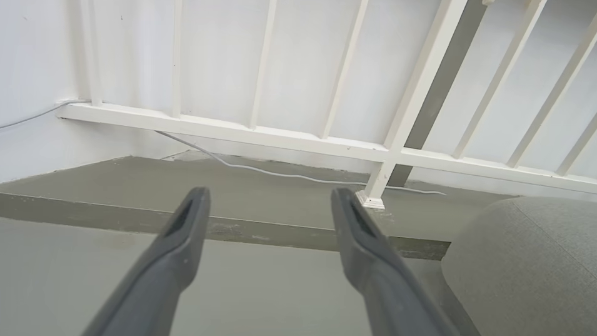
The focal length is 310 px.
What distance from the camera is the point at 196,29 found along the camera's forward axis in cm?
86.7

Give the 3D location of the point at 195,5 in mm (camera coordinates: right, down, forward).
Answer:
(-288, -454, 838)

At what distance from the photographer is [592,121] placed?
949 millimetres

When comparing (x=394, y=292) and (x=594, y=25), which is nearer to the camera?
(x=394, y=292)

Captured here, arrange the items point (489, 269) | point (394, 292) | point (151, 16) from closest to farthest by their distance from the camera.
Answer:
point (394, 292)
point (489, 269)
point (151, 16)

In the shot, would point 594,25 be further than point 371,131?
No

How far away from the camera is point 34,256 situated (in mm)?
582

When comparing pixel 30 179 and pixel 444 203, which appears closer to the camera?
pixel 30 179

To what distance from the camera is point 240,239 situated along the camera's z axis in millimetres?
775

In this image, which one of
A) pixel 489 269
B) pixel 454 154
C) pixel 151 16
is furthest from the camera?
pixel 454 154

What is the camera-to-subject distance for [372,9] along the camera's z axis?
36.61 inches

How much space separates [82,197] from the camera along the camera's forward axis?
67.2 cm

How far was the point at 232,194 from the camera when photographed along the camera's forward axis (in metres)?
0.84

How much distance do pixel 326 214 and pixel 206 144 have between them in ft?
1.52

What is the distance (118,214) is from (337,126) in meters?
0.75

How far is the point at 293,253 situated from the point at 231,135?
13.58 inches

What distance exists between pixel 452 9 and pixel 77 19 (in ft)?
2.71

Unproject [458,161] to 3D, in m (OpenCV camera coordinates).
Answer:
(0.451, -0.019, 0.929)

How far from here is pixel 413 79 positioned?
2.662 feet

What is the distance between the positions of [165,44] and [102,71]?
192mm

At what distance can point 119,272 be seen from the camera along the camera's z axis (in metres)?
0.61

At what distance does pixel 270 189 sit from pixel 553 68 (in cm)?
94.5

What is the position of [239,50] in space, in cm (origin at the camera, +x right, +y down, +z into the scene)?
(-17.8, -35.4, 91.9)
